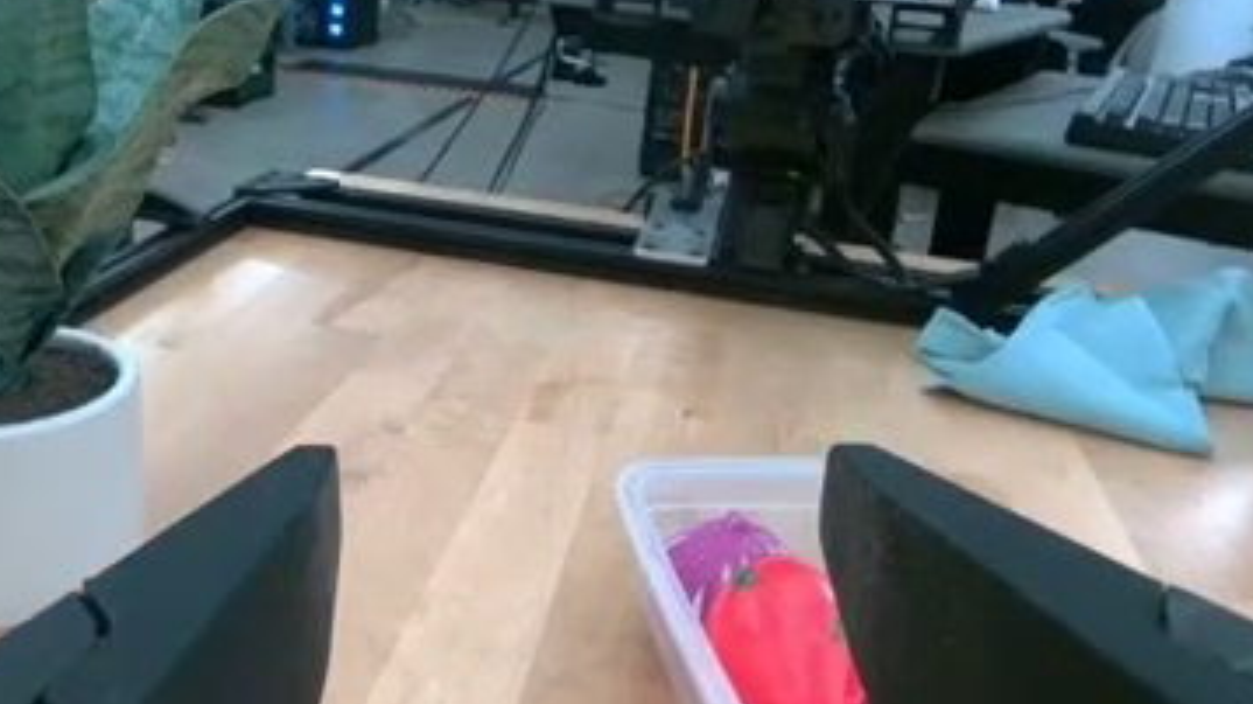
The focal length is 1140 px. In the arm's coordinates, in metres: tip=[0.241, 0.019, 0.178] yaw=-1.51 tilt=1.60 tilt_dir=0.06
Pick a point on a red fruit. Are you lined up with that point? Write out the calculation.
Red fruit: at (771, 618)
Spot straight below the gripper: below the image
Offset right in the image ≈ 0.081 m
Offset up in the image ≈ 0.185 m
Image right, in the arm's axes = (cos(yaw), sin(yaw)) = (cos(-1.51), sin(-1.51)) = (0.061, -0.998)
Image up, in the arm's axes = (-sin(yaw), cos(yaw)) = (0.998, 0.061)
Move = offset right × image right + offset up × image up = 0.081 × (0.061, -0.998) + 0.185 × (0.998, 0.061) = (0.190, -0.070) m
New position = tip + move = (0.241, 0.019) + (0.190, -0.070) = (0.431, -0.051) m
Distance to move = √(0.190² + (-0.070)²) = 0.202 m
Lined up (within 0.02 m)? 0.202 ≥ 0.02, so no
